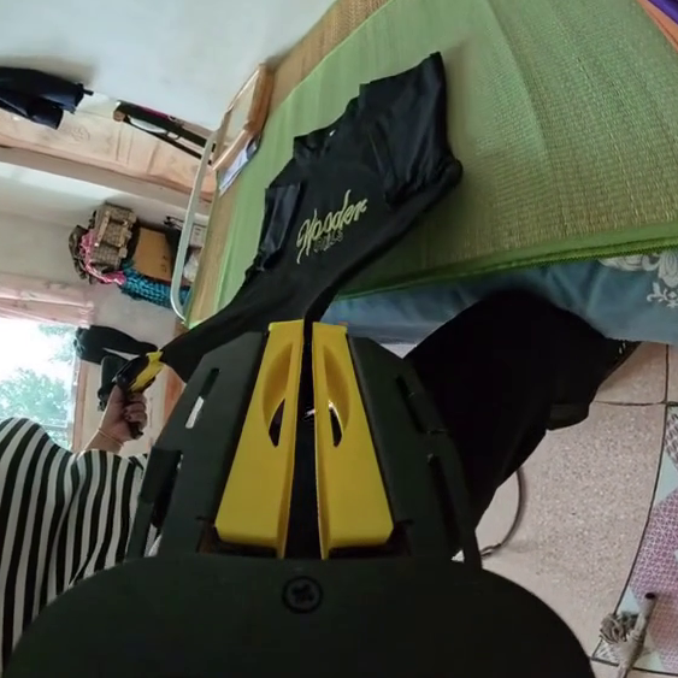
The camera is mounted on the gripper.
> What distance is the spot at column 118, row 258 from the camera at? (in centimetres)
From the viewpoint of this photo, the spot at column 118, row 258 is 254 cm away.
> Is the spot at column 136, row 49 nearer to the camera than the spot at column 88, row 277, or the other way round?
Between the spot at column 136, row 49 and the spot at column 88, row 277, the nearer to the camera turns out to be the spot at column 136, row 49.
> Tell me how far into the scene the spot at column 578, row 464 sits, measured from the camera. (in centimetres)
The depth of the spot at column 578, row 464 is 75 cm.
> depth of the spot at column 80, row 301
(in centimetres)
The spot at column 80, row 301 has a depth from the camera of 295 cm.
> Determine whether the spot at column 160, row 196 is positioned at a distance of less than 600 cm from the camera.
yes
